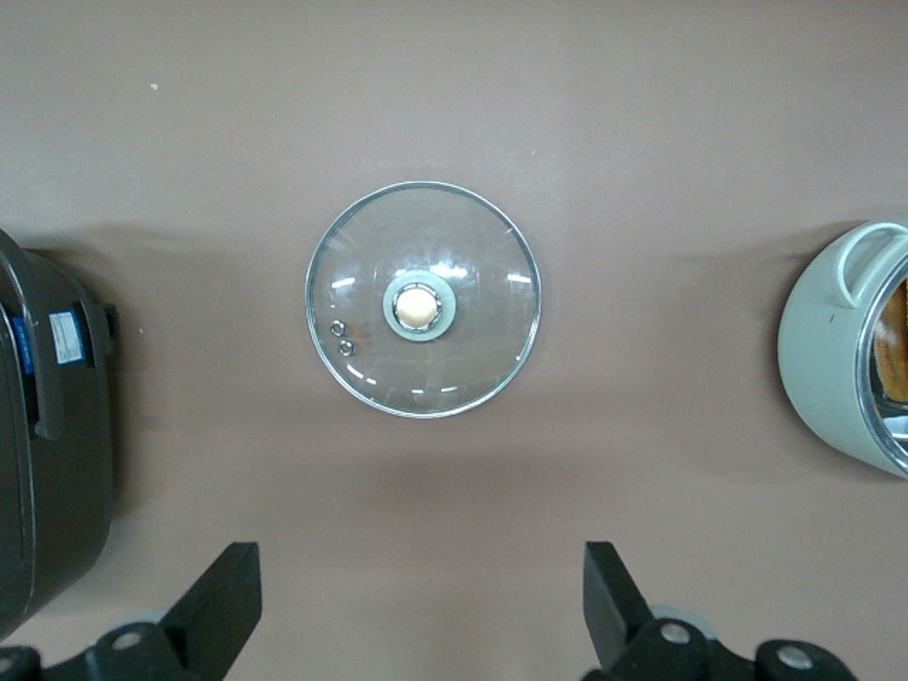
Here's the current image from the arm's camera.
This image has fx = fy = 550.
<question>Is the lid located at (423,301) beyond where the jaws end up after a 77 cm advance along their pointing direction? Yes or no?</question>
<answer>no</answer>
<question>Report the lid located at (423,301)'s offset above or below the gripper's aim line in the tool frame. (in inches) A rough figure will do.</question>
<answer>You'd move 3 in up.</answer>
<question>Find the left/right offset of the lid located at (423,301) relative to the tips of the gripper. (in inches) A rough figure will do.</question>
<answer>For the lid located at (423,301): 1 in left.</answer>
